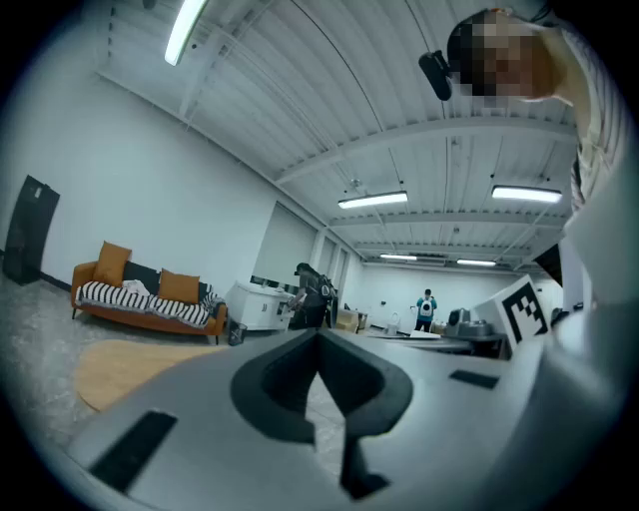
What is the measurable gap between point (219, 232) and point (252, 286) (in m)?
0.99

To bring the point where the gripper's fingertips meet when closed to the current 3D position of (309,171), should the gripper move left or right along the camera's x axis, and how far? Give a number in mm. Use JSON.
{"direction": "left", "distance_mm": 138}

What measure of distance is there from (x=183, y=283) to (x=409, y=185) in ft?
11.83

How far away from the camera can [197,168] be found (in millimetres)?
1678

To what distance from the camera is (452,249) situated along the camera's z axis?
135.61 inches

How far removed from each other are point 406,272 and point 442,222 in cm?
308.2

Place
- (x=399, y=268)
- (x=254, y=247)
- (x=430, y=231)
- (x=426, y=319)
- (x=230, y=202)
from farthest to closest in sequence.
1. (x=399, y=268)
2. (x=426, y=319)
3. (x=430, y=231)
4. (x=254, y=247)
5. (x=230, y=202)

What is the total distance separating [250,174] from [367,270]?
5221 millimetres

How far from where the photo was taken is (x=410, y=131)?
3.922 feet

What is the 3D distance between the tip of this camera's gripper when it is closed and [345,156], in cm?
213.8

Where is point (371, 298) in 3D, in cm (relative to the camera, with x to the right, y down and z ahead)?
(211.2, 172.5, 552.5)

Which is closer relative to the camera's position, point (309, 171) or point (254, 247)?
point (309, 171)

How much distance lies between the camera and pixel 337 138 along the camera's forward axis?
169.5cm

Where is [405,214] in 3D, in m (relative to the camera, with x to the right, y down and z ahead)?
(1.882, -0.862, 2.886)

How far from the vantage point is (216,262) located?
2053 mm

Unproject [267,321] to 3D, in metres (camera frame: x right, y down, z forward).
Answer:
(-0.810, 1.090, 2.251)

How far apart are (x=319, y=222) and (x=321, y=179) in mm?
1511

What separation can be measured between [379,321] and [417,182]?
492.2 centimetres

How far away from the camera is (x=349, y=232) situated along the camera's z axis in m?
4.57

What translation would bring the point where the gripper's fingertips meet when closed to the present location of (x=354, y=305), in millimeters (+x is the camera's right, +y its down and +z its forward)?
(1462, 1963, 5524)

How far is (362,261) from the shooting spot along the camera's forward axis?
19.064 feet

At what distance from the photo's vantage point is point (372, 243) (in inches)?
194.73

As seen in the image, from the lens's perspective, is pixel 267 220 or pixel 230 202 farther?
pixel 267 220

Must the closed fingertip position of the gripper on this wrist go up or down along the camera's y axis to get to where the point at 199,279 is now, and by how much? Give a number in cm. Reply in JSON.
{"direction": "down", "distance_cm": 31.6}

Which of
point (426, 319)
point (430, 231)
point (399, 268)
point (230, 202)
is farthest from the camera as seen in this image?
point (399, 268)

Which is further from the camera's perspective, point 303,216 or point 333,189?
point 303,216

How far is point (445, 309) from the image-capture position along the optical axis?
13.258 feet
